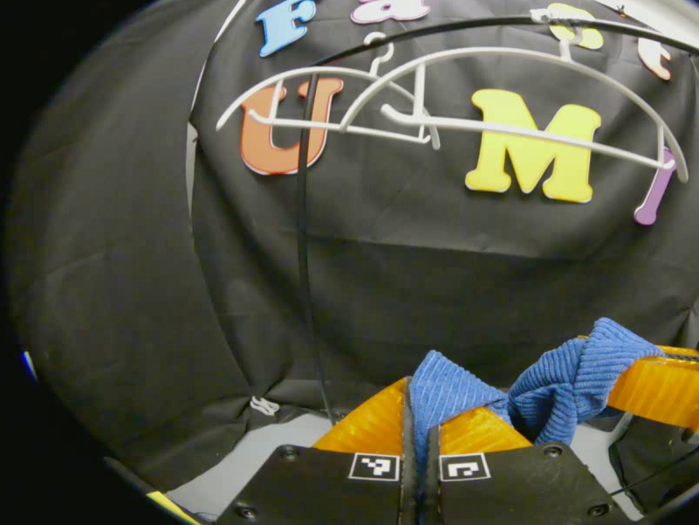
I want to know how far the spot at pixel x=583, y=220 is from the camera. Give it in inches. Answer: Roughly 17.4 inches.
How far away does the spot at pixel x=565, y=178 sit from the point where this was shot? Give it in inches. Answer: Approximately 16.4 inches.
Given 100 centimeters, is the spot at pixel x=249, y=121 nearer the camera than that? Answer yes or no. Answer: Yes.
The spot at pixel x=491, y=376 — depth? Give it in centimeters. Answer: It's 71.9 centimeters away.
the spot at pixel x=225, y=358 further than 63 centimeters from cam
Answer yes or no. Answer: Yes.
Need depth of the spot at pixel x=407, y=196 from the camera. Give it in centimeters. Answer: 55.0 centimeters.
